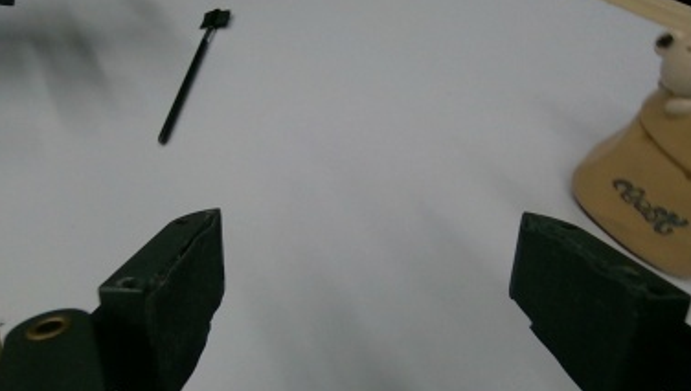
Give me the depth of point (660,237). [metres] 0.191 m.
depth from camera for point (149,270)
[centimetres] 6.8 cm.
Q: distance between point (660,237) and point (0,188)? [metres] 0.366 m.
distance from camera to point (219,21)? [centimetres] 34.4 cm.
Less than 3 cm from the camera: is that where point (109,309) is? No.
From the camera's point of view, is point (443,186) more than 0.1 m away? Yes.
